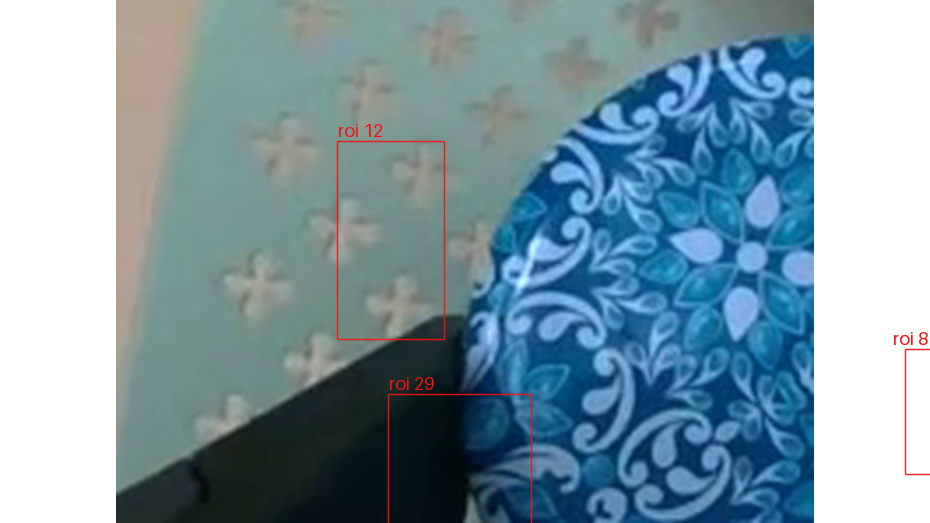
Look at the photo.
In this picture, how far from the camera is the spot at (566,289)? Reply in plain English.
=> It's about 96 mm away.
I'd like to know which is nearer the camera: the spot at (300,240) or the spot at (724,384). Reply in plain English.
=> The spot at (724,384) sits closer.
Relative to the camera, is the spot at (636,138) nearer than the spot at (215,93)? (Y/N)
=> Y
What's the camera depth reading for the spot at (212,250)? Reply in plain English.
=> Close to 137 mm.
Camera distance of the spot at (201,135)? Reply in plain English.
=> It's roughly 138 mm from the lens.
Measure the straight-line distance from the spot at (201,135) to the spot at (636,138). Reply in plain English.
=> Approximately 60 mm.
